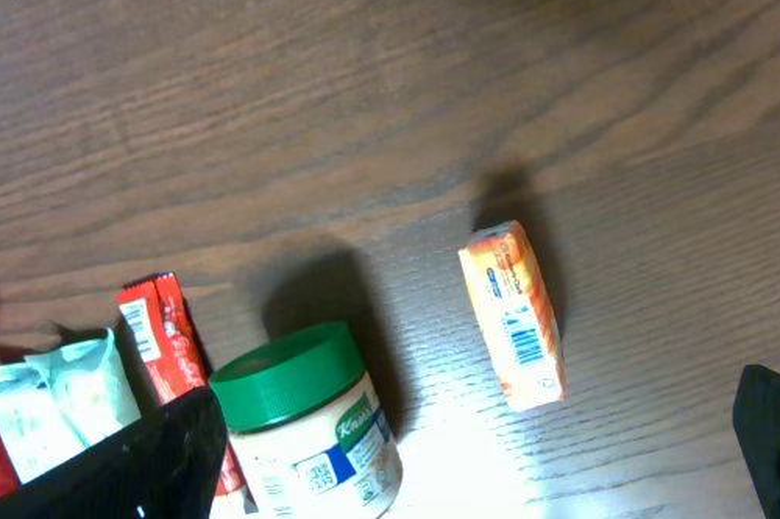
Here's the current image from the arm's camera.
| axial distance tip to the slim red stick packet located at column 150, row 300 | 15.7cm |
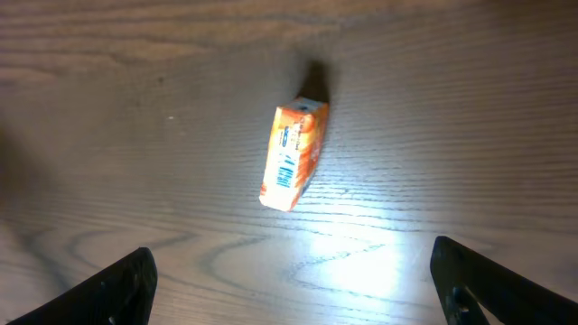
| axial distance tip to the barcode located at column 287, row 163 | 10.7cm |
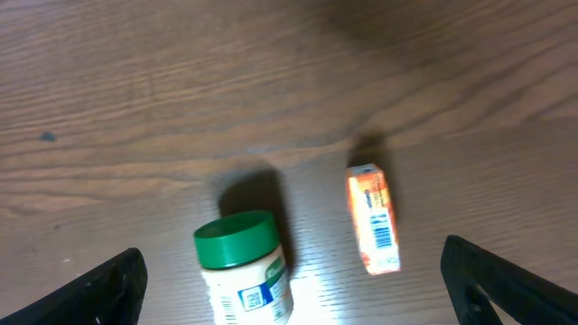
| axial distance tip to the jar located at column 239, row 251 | 9.0cm |
